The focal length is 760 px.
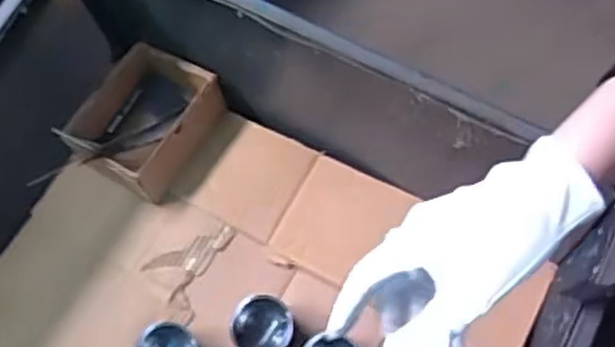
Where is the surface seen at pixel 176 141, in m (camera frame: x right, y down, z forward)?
(-0.189, -0.046, 1.105)

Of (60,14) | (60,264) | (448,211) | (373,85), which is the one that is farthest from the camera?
(60,264)

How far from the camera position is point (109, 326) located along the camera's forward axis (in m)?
1.079

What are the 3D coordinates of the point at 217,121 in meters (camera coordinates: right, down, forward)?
(-0.136, -0.078, 1.154)

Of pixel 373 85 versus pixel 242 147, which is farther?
pixel 242 147

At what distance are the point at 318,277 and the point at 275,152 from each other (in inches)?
8.01

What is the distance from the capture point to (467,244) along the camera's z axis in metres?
0.414

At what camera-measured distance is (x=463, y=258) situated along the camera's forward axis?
41.2 centimetres

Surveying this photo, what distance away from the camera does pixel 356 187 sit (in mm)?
1128

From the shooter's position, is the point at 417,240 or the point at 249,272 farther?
the point at 249,272

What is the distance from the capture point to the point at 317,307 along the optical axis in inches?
42.09

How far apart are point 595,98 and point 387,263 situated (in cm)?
15.0

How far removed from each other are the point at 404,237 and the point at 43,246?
2.719 feet

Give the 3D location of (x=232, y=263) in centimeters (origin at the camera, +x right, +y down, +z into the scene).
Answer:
(-10.9, 13.1, 110.1)

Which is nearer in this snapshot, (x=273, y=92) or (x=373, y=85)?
(x=373, y=85)

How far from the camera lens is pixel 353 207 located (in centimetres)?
112.1

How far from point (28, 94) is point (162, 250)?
0.285 meters

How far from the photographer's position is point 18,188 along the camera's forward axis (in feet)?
3.615

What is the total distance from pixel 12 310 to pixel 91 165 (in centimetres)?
23.8

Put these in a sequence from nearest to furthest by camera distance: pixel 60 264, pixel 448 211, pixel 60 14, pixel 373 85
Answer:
pixel 448 211 < pixel 373 85 < pixel 60 14 < pixel 60 264

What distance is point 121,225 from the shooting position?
3.749 ft

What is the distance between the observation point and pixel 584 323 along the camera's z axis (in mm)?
723

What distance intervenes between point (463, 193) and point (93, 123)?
794 mm
